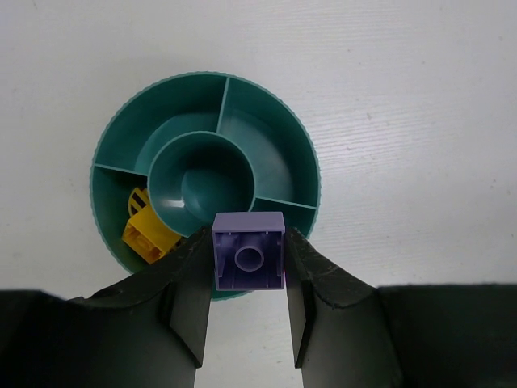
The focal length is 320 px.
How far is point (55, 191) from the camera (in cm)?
29.0
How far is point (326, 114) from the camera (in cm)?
30.8
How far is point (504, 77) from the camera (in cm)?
31.9
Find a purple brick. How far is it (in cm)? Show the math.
Position in the image: (248, 238)
Edges: (248, 212), (248, 289)
Span in the image = 289 − 212 = 77 px
Physical span ≈ 3.6 cm
Distance from the camera = focal length × physical span / span in the image = 320 × 3.6 / 77 = 15.0 cm
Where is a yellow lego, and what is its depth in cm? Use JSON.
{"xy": [146, 234], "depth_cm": 20.7}
